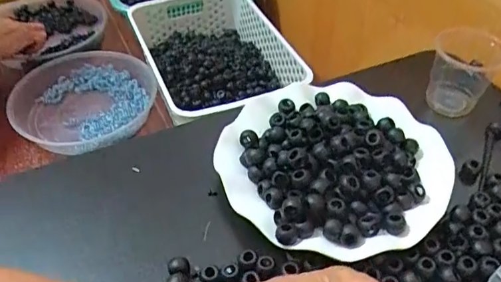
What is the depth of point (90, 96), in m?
0.738
